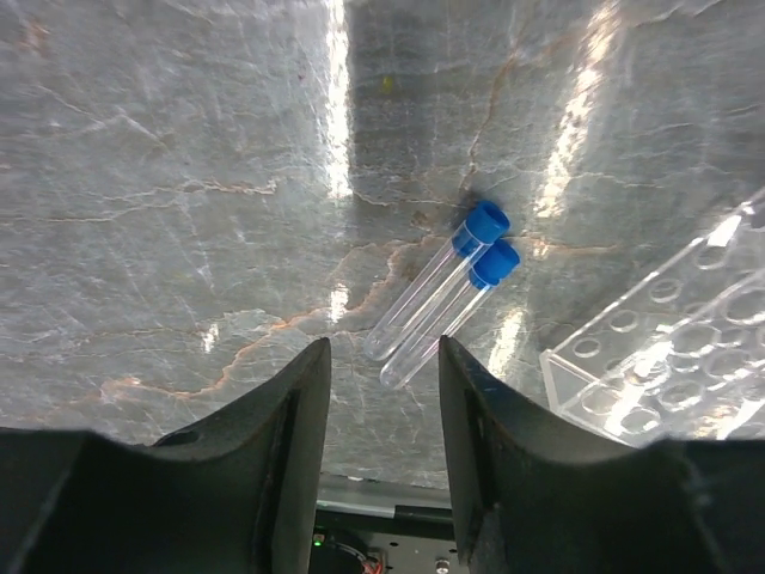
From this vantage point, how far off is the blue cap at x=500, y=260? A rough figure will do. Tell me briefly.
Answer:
Roughly 16 cm.
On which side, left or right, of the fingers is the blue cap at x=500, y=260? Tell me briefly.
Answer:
Should be right.
